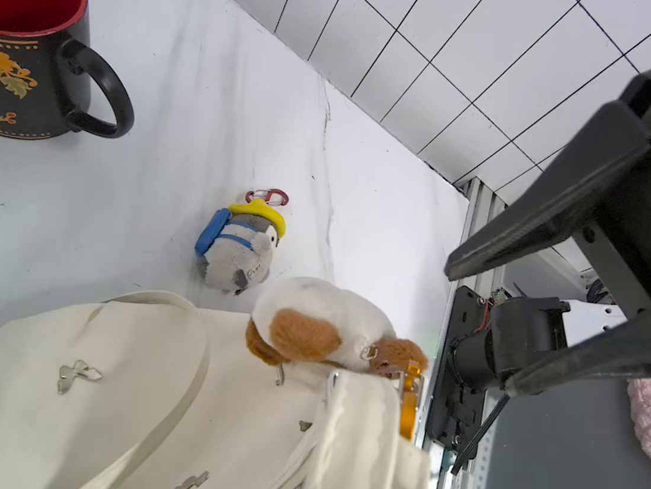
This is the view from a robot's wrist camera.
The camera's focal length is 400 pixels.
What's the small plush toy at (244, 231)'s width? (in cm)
6.5 centimetres
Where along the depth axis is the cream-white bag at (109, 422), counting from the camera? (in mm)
269 millimetres
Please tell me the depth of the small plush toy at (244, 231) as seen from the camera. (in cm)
35.4 centimetres
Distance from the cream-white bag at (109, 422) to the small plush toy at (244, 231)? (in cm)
16.6 centimetres
